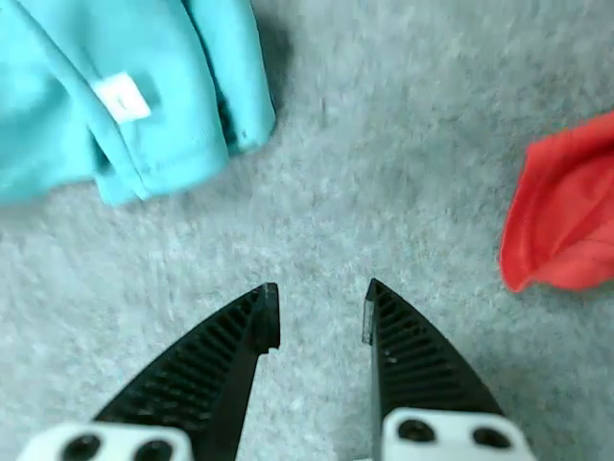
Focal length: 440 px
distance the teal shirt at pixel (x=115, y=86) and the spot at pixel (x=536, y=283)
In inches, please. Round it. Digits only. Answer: 8
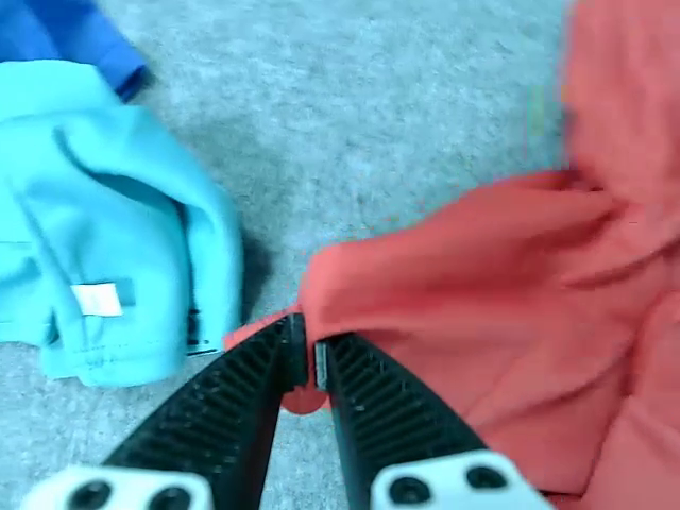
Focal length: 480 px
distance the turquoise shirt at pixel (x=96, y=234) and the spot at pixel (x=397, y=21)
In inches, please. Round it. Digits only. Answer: 7
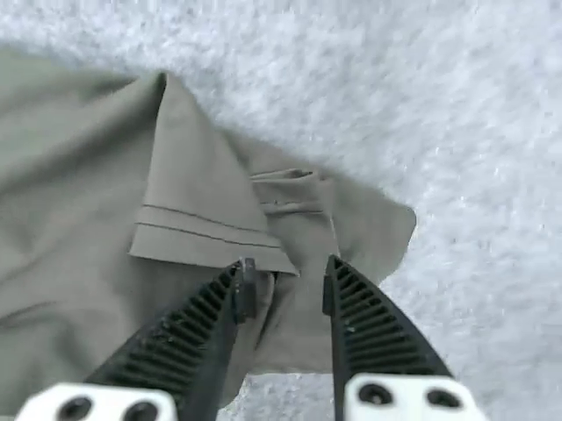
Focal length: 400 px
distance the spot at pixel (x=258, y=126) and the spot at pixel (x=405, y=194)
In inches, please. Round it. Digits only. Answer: 4
